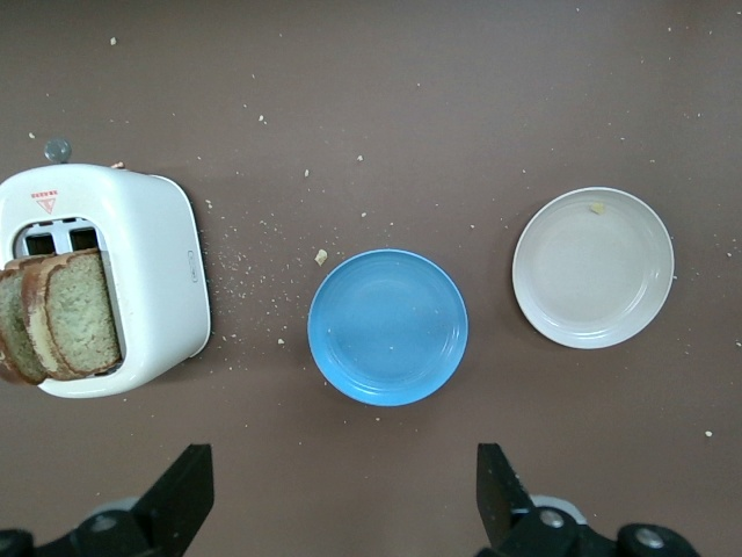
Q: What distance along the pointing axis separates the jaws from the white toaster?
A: 25.1 centimetres
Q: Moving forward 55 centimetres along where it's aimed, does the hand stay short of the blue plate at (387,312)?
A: no
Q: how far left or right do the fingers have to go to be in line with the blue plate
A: right by 2.6 centimetres
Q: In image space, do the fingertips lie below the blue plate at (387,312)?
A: yes
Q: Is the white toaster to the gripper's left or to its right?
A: left
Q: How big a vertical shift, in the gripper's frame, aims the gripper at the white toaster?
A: up by 10.9 centimetres
